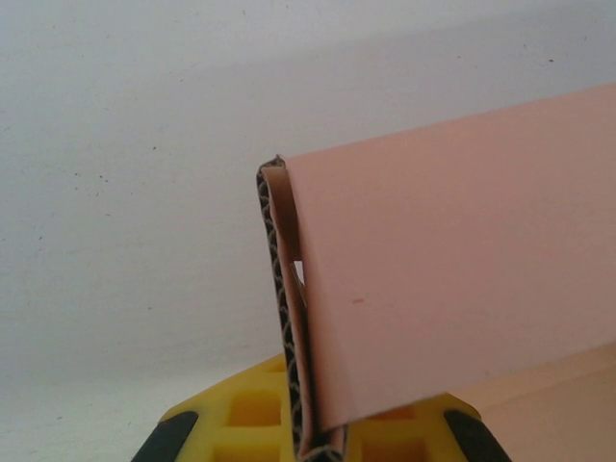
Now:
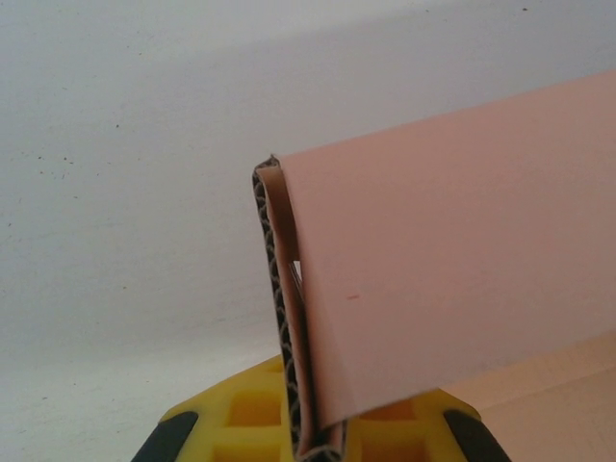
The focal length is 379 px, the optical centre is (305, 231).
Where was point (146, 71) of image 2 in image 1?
[210, 89]
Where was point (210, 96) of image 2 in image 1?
[270, 116]
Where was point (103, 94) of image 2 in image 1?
[167, 107]
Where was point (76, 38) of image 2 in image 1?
[145, 54]
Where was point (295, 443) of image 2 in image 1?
on the gripper
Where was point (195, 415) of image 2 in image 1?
on the gripper
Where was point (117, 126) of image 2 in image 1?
[179, 138]
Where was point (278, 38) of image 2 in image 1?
[338, 66]
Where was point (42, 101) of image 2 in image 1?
[108, 110]
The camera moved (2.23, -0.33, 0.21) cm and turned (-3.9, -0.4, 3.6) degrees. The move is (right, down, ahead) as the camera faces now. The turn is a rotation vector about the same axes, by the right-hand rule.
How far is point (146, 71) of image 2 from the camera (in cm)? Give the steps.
Same point in image 1: (210, 89)
Lens distortion: small
Without the rotation = (210, 89) rotated by (3.9, 0.4, -3.6) degrees = (200, 65)
Parallax in x = 200 - 146 = 54 px
Pixels from centre = 200 - 305 = -105 px
Depth = (focal length * move right - pixels from centre * move ahead) / parallax = (379 * 2.23 - (-105) * 0.21) / 54 = (845.17 - (-22.05)) / 54 = 867.22 / 54 = 16.1 cm
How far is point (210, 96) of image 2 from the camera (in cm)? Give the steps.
Same point in image 1: (270, 116)
Lens distortion: small
Without the rotation = (270, 116) rotated by (3.9, 0.4, -3.6) degrees = (264, 90)
Parallax in x = 264 - 210 = 54 px
Pixels from centre = 264 - 305 = -41 px
Depth = (focal length * move right - pixels from centre * move ahead) / parallax = (379 * 2.23 - (-41) * 0.21) / 54 = (845.17 - (-8.61)) / 54 = 853.78 / 54 = 15.8 cm
